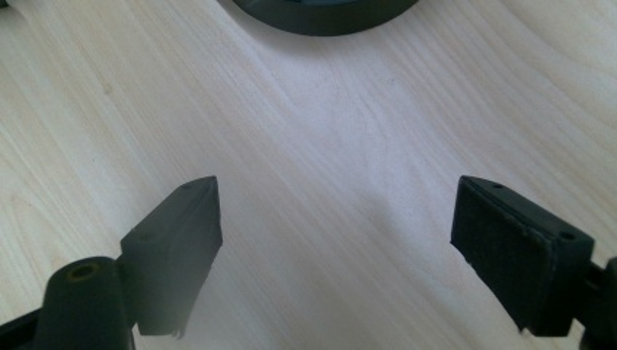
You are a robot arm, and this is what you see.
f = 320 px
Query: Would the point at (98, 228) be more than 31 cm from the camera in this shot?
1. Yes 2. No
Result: 2.
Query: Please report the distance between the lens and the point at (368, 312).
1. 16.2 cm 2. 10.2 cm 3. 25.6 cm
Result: 1.
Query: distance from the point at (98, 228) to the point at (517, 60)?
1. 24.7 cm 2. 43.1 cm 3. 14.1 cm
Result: 1.
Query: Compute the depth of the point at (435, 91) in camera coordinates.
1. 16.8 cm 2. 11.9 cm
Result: 1.
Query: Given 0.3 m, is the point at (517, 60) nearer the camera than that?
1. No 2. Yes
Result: 2.
